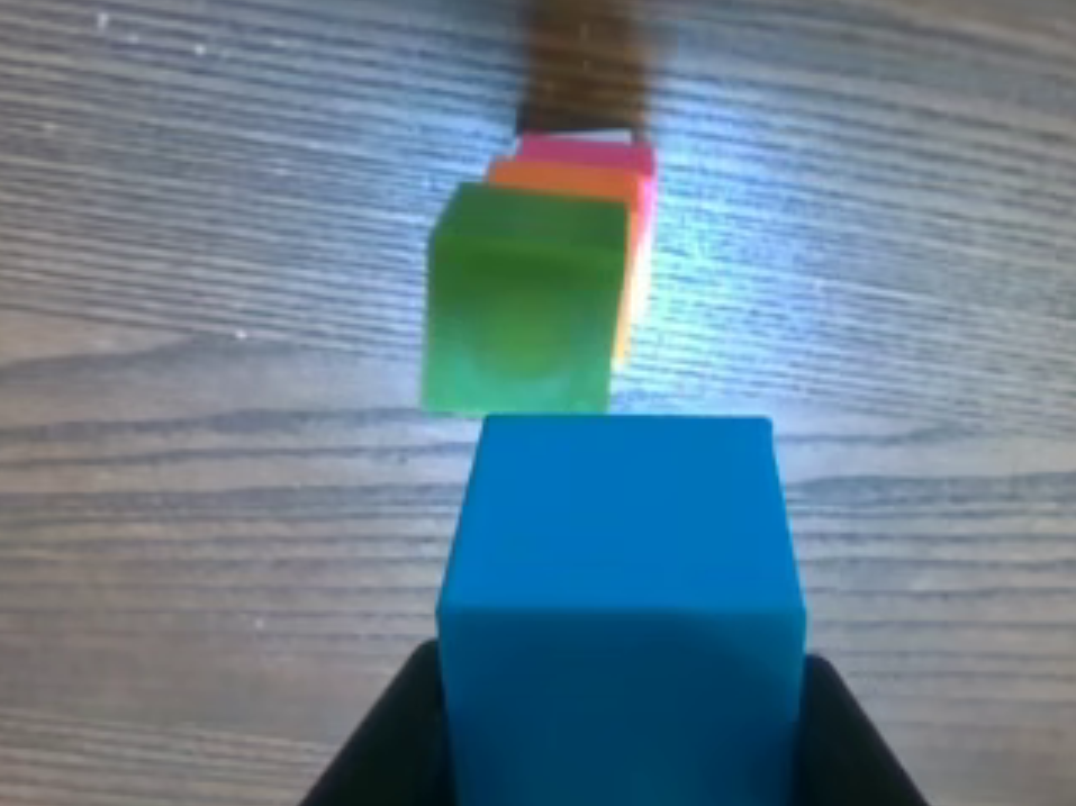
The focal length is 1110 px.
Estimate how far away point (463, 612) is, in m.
0.08
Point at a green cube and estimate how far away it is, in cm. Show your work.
Position in the image: (531, 251)
Edge pixels: (430, 296), (619, 306)
Apparent span = √((619 - 430)² + (306 - 296)²) = 189 px
True span ≈ 2.5 cm
Depth = focal length · true span / apparent span = 1110 · 2.5 / 189 = 14.7 cm
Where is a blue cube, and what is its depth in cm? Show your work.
Position in the image: (618, 608)
Edge pixels: (440, 634), (804, 634)
Apparent span = 804 - 440 = 364 px
True span ≈ 2.5 cm
Depth = focal length · true span / apparent span = 1110 · 2.5 / 364 = 7.6 cm
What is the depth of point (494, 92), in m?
0.23
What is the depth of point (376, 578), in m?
0.28
